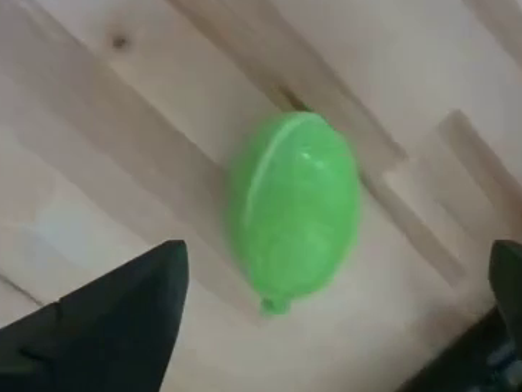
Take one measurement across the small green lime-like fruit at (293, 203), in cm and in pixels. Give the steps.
True span ≈ 7.1 cm
Edges: (293, 112), (293, 300)
Apparent span = 300 - 112 = 188 px
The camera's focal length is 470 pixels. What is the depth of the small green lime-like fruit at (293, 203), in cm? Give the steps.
Depth = focal length · true span / apparent span = 470 · 7.1 / 188 = 17.8 cm
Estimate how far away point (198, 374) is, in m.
0.220
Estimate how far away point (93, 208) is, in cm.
18.5
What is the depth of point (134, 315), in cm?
7.8
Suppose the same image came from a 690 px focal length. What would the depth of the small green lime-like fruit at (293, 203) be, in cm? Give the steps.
Depth = focal length · true span / apparent span = 690 · 7.1 / 188 = 26.1 cm
